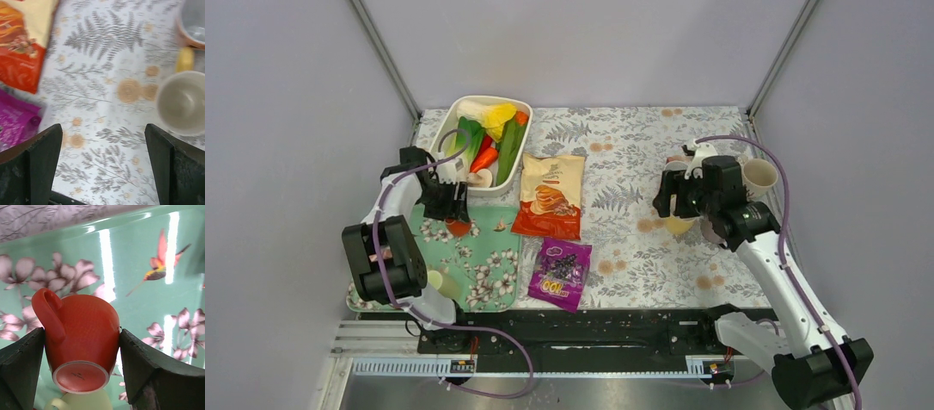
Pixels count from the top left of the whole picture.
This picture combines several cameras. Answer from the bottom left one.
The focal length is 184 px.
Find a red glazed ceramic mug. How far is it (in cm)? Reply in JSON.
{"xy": [83, 320], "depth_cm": 12.2}
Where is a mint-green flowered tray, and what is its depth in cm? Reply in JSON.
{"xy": [141, 252], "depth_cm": 18.6}
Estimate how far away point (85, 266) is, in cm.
18.2
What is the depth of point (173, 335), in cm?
25.4
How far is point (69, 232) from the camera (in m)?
0.16
